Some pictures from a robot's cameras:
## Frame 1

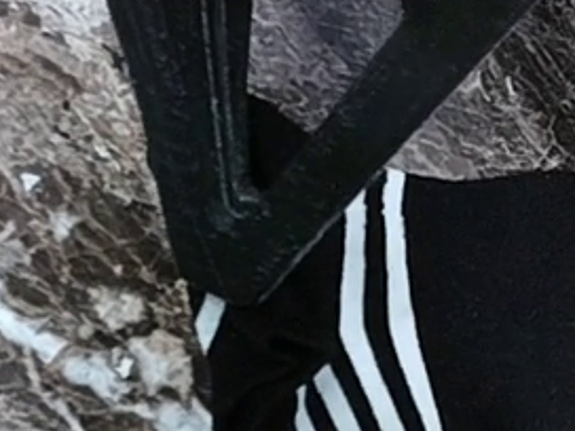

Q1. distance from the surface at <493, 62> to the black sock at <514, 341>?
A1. approximately 8 centimetres

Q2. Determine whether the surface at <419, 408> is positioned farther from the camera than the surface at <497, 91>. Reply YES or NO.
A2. NO

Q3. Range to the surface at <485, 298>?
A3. approximately 17 centimetres

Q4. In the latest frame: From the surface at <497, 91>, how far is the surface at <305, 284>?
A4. approximately 8 centimetres

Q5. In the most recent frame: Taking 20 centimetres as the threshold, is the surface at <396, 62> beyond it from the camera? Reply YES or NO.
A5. NO

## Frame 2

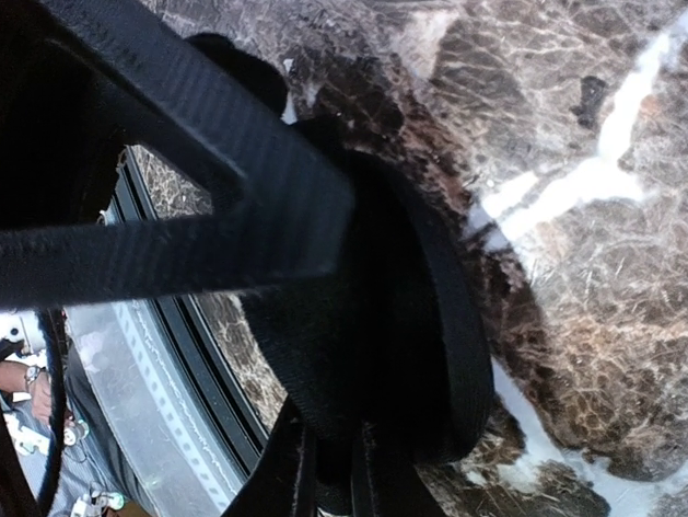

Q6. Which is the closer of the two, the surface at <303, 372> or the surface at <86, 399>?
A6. the surface at <303, 372>

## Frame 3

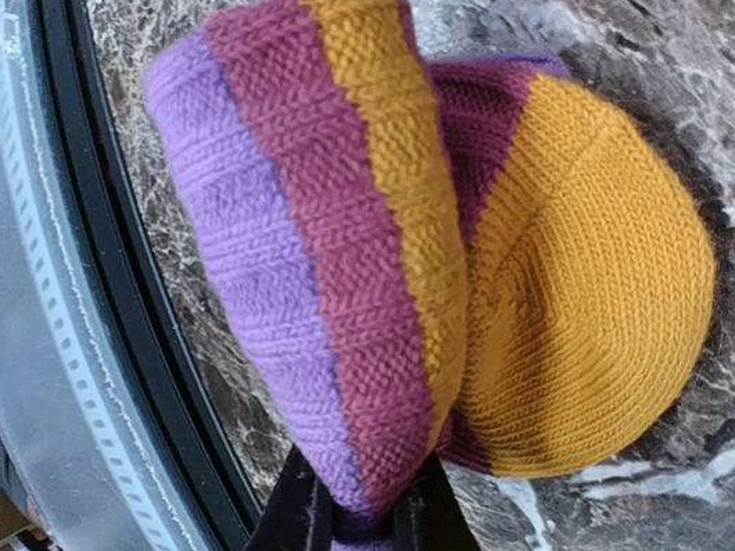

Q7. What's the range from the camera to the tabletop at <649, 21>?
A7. approximately 6 centimetres

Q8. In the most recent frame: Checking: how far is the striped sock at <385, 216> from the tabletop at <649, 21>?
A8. approximately 6 centimetres

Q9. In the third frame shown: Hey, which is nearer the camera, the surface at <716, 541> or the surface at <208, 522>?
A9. the surface at <716, 541>

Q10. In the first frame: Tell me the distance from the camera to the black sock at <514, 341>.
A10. approximately 17 centimetres

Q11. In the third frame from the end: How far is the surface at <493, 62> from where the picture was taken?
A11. approximately 19 centimetres

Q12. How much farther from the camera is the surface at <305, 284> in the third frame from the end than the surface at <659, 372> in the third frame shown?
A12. 8 centimetres

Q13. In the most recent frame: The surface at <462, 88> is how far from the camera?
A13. approximately 7 centimetres

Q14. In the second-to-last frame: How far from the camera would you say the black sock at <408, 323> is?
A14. approximately 7 centimetres

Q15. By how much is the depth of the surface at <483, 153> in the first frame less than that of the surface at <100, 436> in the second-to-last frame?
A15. 53 centimetres

